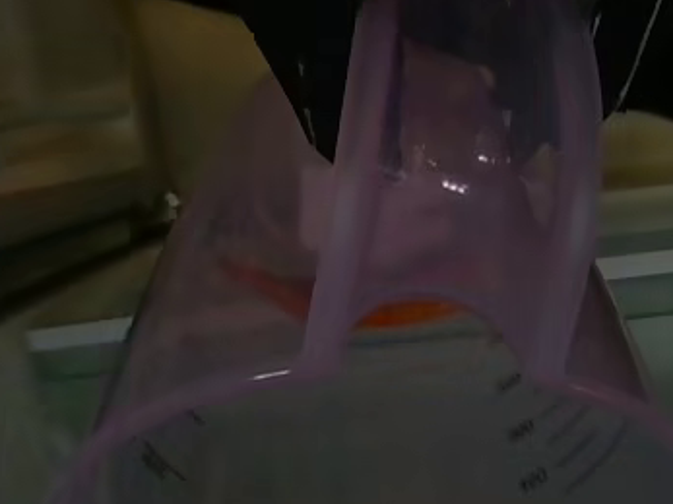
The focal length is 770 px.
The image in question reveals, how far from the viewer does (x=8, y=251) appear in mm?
439

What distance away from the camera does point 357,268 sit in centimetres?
7.0

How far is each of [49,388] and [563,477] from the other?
351 mm

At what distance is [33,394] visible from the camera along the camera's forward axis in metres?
0.411

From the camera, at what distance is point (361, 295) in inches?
2.79

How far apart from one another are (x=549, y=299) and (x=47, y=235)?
0.459m

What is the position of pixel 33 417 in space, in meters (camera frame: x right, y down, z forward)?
(-0.159, 0.088, 0.409)

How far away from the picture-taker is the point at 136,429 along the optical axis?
3.38 inches

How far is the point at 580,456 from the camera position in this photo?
11.6 cm

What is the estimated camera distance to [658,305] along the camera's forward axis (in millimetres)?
376

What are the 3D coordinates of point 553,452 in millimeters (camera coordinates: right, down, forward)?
(35, 33, 121)

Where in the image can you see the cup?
(398, 466)

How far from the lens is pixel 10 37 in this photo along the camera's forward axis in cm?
45.0
